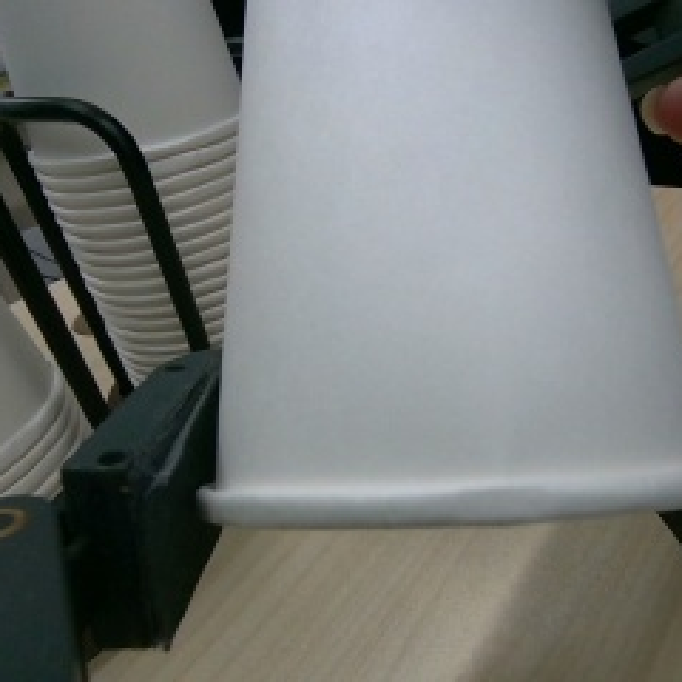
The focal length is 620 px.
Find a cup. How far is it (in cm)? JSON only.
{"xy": [456, 285], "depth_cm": 6.8}
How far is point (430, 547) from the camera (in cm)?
18.2
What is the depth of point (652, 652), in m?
0.148
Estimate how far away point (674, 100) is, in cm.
13.9
